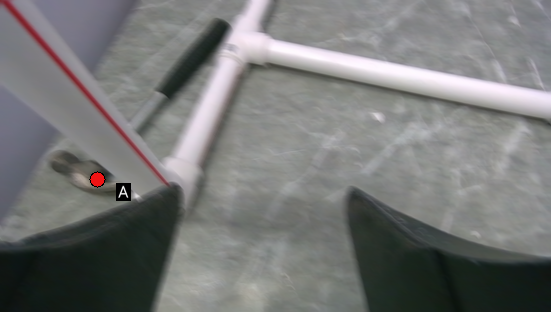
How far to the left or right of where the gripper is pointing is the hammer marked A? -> 15.2 cm to the left
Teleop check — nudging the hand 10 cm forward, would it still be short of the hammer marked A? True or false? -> false
